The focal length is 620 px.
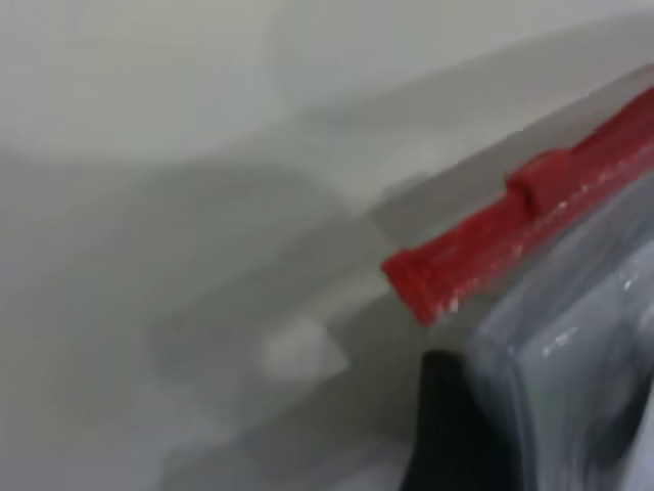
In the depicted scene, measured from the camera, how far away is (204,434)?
0.403 ft

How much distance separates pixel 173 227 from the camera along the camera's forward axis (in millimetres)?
122

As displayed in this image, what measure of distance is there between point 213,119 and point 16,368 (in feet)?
0.192

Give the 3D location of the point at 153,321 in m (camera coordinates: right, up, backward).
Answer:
(-0.034, -0.013, -0.120)

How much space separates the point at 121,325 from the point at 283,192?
4.1cm

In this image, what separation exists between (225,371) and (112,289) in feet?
0.088

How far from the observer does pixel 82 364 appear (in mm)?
115

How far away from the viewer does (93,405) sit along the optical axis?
0.380 feet

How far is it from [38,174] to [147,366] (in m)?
0.040

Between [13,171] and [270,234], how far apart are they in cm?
4.8

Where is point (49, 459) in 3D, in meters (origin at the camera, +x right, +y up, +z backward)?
(-0.051, -0.037, -0.112)

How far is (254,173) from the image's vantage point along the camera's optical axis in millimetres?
128

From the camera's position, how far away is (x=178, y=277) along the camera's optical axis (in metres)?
0.122

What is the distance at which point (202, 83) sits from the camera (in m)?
0.125

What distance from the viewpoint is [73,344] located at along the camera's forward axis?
115mm

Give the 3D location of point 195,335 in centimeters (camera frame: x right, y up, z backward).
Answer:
(-2.7, -1.6, -12.3)

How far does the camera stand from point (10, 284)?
0.366 feet
